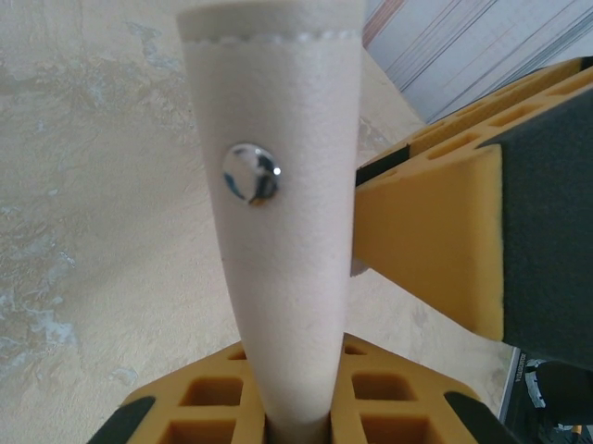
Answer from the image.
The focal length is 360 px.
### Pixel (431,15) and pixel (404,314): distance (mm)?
499

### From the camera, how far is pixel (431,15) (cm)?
58

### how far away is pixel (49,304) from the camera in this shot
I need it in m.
0.20

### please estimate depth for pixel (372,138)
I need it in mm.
478

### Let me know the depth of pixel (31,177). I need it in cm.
23

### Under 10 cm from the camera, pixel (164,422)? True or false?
True

